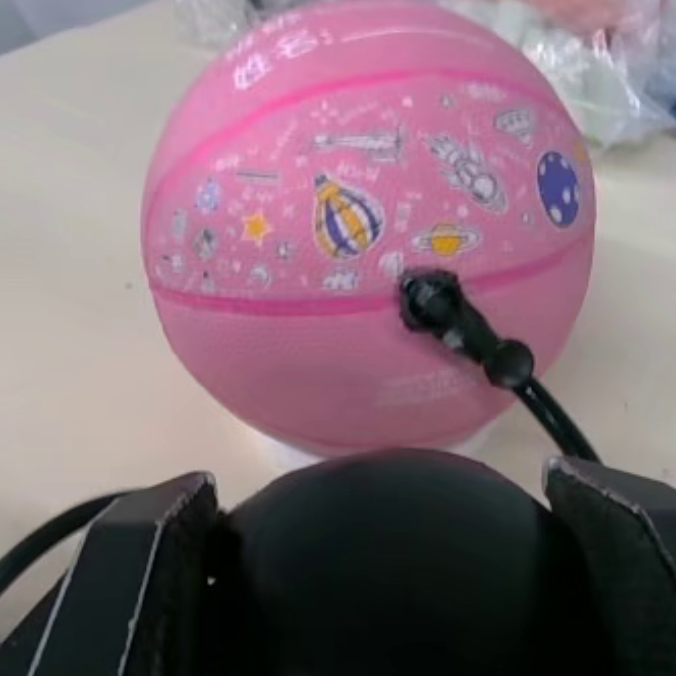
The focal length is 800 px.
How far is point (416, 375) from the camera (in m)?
0.272
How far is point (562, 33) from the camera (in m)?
0.532
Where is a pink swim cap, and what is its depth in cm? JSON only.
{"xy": [367, 141], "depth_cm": 25.2}
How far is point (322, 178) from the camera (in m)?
0.251
